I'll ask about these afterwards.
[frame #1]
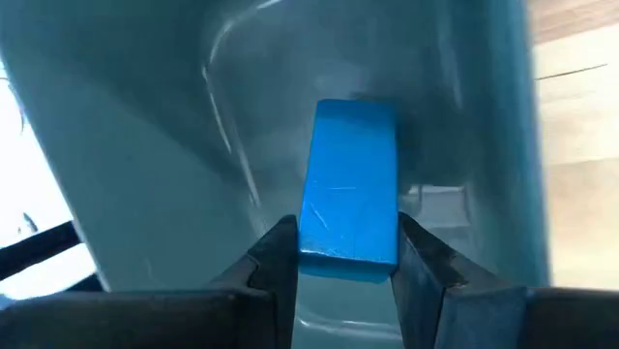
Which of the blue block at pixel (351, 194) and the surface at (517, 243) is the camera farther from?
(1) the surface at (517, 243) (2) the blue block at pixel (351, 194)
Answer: (1)
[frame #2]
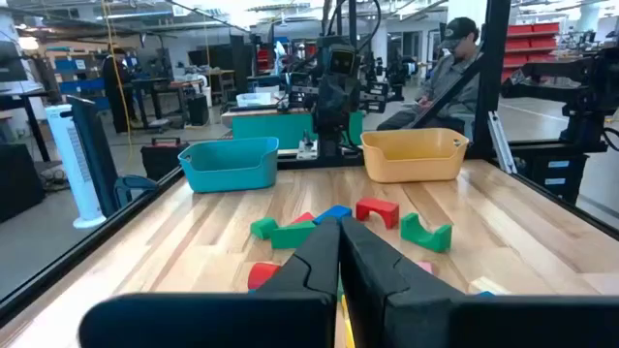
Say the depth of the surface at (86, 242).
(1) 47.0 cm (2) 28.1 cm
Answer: (1)
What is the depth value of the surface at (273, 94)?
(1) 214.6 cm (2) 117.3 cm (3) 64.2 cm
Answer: (1)
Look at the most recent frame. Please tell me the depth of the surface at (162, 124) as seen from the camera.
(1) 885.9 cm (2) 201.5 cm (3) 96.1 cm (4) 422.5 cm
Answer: (4)
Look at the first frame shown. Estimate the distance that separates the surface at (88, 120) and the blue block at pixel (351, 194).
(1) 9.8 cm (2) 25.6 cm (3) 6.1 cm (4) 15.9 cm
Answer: (1)
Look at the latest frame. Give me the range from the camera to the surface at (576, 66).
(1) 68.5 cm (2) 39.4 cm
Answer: (1)
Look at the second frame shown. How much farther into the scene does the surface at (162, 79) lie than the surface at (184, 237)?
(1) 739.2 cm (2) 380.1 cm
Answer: (2)
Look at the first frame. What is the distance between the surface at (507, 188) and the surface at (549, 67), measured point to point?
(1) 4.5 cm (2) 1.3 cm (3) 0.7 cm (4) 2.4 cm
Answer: (1)
